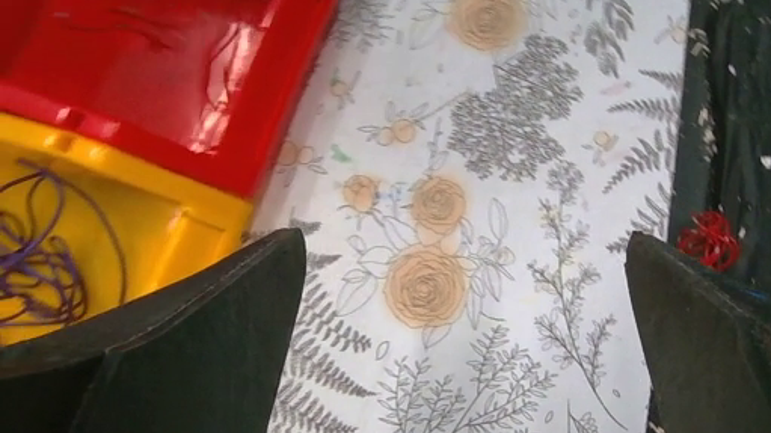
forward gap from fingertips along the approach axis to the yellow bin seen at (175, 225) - 2.4 in
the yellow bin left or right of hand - left
